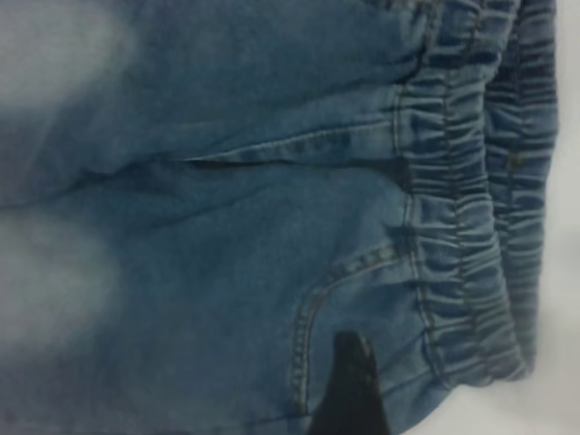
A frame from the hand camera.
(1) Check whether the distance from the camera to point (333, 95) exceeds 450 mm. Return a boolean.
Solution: false
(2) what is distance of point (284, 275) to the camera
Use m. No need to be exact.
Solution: 0.31 m, roughly.
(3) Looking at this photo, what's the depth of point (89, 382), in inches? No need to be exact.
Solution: It's roughly 14 in from the lens.
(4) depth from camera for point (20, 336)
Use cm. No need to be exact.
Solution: The depth is 39 cm.
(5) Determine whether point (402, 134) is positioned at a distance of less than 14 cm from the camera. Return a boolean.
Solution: false
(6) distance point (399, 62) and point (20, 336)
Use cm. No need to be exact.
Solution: Best guess: 31 cm.
